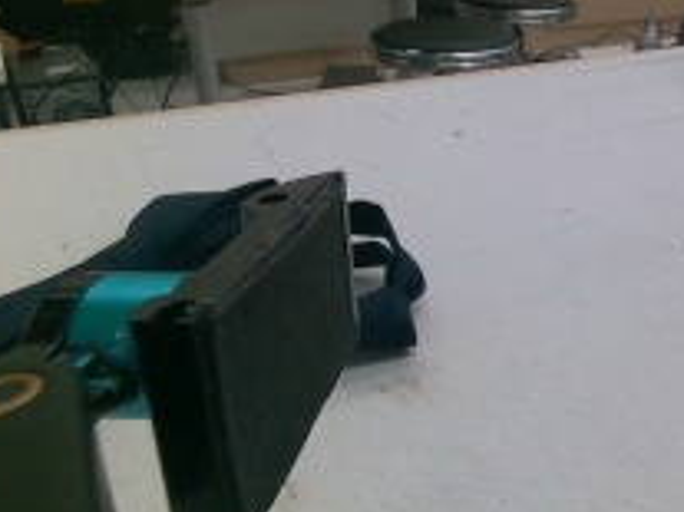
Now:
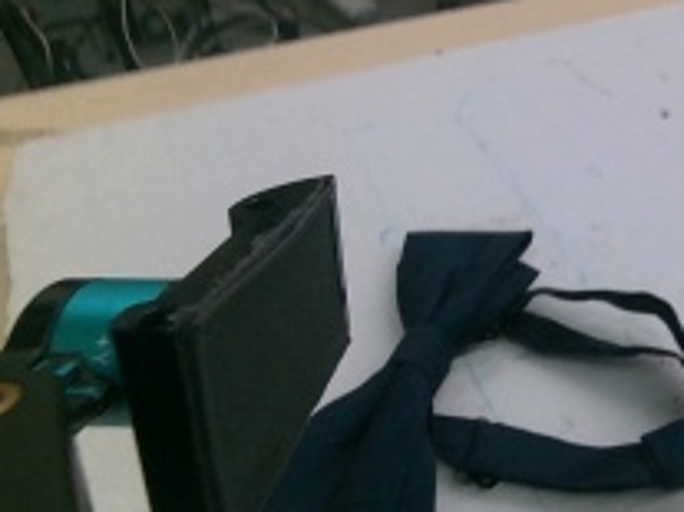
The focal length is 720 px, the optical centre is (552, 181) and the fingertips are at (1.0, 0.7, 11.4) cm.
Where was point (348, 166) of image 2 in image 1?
[132, 168]
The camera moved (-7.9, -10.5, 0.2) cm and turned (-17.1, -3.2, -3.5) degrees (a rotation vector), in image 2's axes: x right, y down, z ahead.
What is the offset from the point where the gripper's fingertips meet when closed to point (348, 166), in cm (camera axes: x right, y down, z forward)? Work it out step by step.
In image 1: (132, 168)
Lens distortion: small
With the camera's turn undone = (132, 168) rotated by (17.1, 3.2, 3.5) degrees = (171, -77)
Shift in y = -77 - 166 = -243 px
Pixels from centre = -77 - 181 = -258 px
Depth = (focal length * move down - pixels from centre * move ahead) / shift = (720 * (-10.5) - (-258) * 0.2) / (-243) = (-7560 - (-51.6)) / (-243) = -7508.4 / (-243) = 30.9 cm
Right of the camera = (x - centre x) * depth / focal length = (348 - 552) * 30.9 / 720 = -8.8 cm
Down from the camera = (y - centre y) * depth / focal length = (166 - 181) * 30.9 / 720 = -0.6 cm
Offset = (right, down, depth) - fingertips = (-8.8, -0.6, 30.9) - (1.0, 0.7, 11.4) = (-9.8, -1.3, 19.5) cm
If I closed now, would that point be between the fingertips? no
